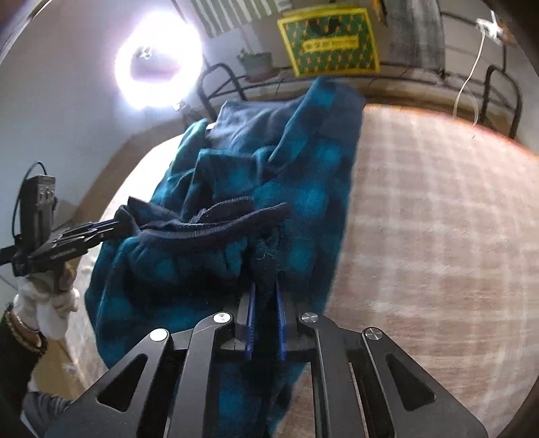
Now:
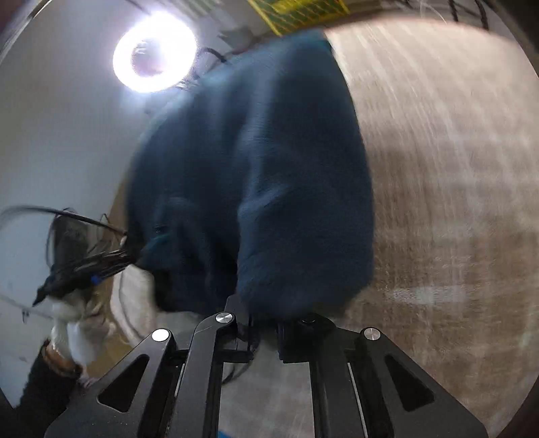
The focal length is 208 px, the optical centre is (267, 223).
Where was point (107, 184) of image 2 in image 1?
[94, 160]
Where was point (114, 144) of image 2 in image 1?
[113, 122]
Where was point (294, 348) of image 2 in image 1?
on the gripper
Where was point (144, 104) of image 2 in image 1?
hidden
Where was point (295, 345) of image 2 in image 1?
on the gripper
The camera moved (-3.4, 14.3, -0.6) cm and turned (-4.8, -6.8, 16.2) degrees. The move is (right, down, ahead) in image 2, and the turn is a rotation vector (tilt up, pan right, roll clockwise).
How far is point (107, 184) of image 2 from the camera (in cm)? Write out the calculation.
Same point in image 1: (94, 160)
Lens distortion: too large to triangulate
Estimated depth ≈ 194.6 cm
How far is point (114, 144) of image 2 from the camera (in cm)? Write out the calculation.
Same point in image 1: (113, 122)
Lens distortion: too large to triangulate
Estimated depth ≈ 192.5 cm
